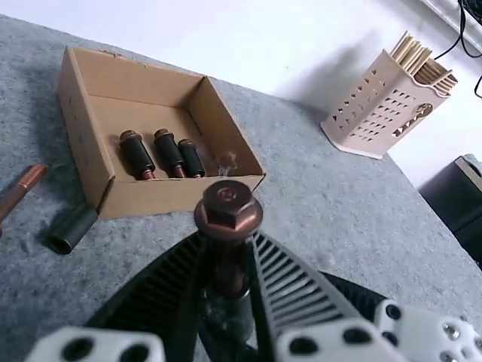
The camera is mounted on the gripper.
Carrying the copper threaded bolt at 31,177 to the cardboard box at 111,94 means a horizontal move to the right in the frame.
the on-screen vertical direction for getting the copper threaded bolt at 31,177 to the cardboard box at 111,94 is up
